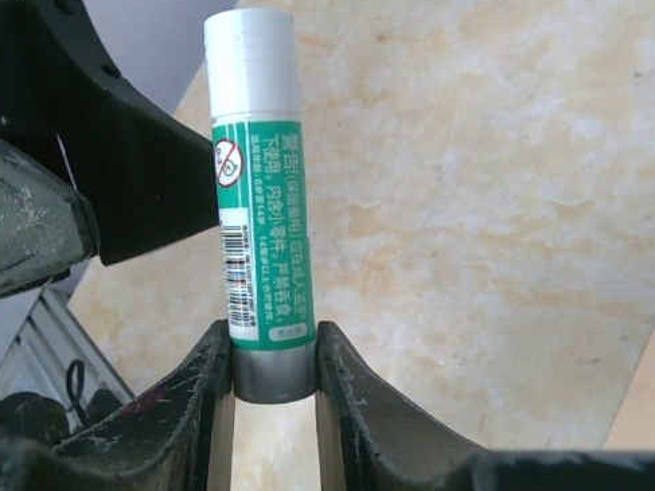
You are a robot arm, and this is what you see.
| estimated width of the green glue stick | 18 millimeters. |
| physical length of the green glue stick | 80 millimeters. |
